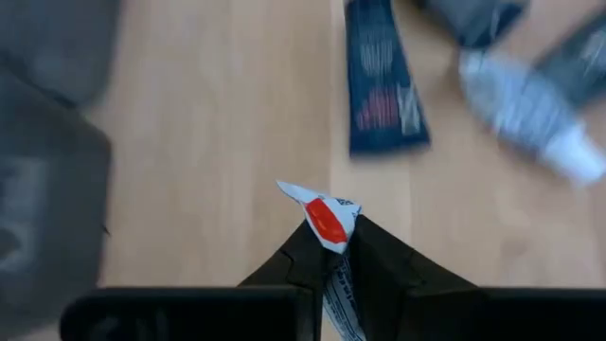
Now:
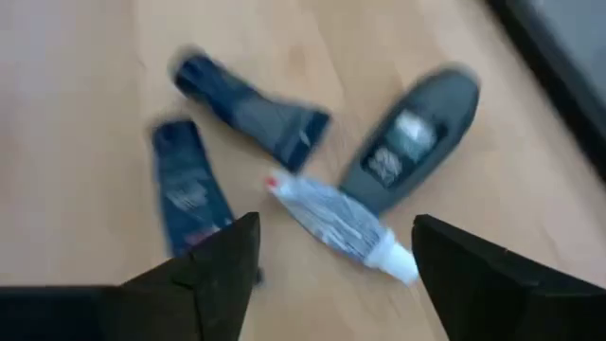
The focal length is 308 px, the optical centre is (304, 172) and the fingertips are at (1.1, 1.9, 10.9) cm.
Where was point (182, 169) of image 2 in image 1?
[373, 26]
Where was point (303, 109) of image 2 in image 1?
out of view
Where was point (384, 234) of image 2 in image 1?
[573, 125]
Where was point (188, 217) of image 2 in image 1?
[374, 66]
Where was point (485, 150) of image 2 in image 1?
out of view
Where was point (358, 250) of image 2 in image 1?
[536, 133]
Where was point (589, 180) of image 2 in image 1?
out of view
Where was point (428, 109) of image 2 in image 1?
out of view
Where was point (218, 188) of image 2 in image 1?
[403, 52]
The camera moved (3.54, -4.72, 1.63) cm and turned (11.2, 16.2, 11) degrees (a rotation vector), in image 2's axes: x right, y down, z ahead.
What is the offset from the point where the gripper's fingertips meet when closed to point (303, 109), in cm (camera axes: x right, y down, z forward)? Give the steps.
Same point in image 1: out of view, so can't triangulate
Depth by eye ≈ 20.4 cm
Right of the camera = (x - centre x) * depth / focal length = (303 - 304) * 20.4 / 308 = -0.1 cm
Down from the camera = (y - centre y) * depth / focal length = (109 - 172) * 20.4 / 308 = -4.2 cm
Offset = (right, down, depth) - fingertips = (-0.1, -4.2, 20.4) - (1.1, 1.9, 10.9) = (-1.2, -6.1, 9.5) cm
Between the fingers? no
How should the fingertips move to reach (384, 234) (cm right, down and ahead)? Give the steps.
Same point in image 1: (573, 125)
Lens distortion: small
Corrected for the turn = (573, 125) rotated by (-11.2, -16.2, -11) degrees = (438, 155)
Disparity in y = 155 - 234 = -79 px
Pixels from centre = 155 - 172 = -17 px
Depth = (focal length * move down - pixels from centre * move ahead) / disparity = (308 * (-4.72) - (-17) * 1.63) / (-79) = (-1453.76 - (-27.71)) / (-79) = -1426.05 / (-79) = 18.1 cm
Right of the camera = (x - centre x) * depth / focal length = (384 - 304) * 18.1 / 308 = 4.7 cm
Down from the camera = (y - centre y) * depth / focal length = (234 - 172) * 18.1 / 308 = 3.6 cm
Offset = (right, down, depth) - fingertips = (4.7, 3.6, 18.1) - (1.1, 1.9, 10.9) = (3.6, 1.7, 7.2) cm
Between the fingers? no
